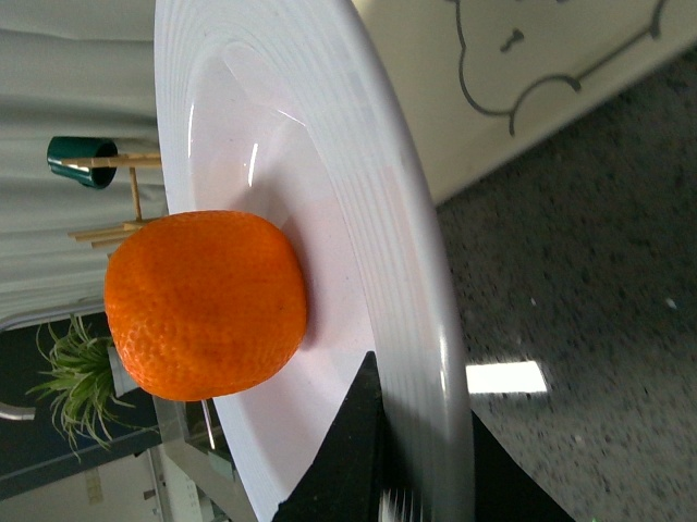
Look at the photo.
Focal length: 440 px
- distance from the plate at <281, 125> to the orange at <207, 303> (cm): 6.6
